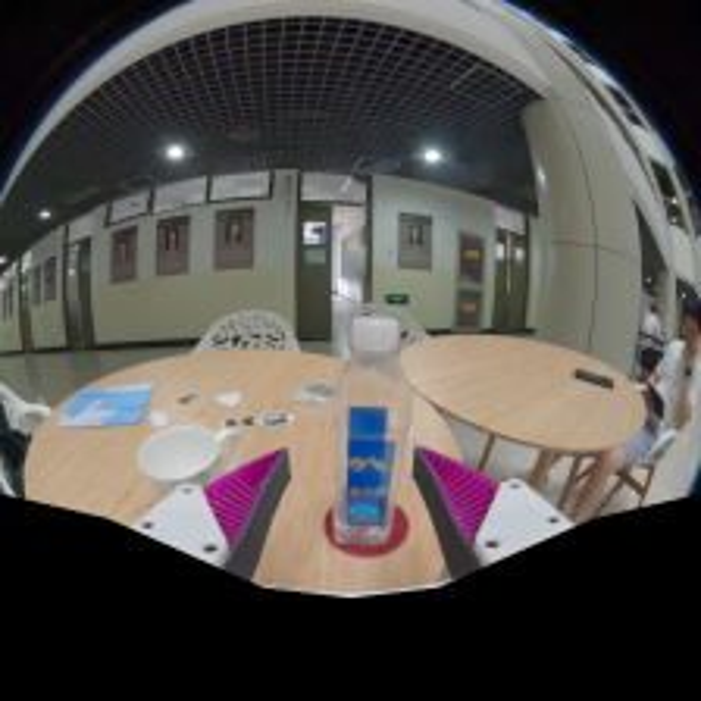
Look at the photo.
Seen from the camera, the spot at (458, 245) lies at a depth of 424cm.
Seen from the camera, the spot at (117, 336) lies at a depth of 316cm.
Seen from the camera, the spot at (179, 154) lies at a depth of 198cm.
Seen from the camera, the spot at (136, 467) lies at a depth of 29cm.
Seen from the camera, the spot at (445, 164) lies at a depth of 287cm.
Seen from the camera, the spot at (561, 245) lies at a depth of 130cm.
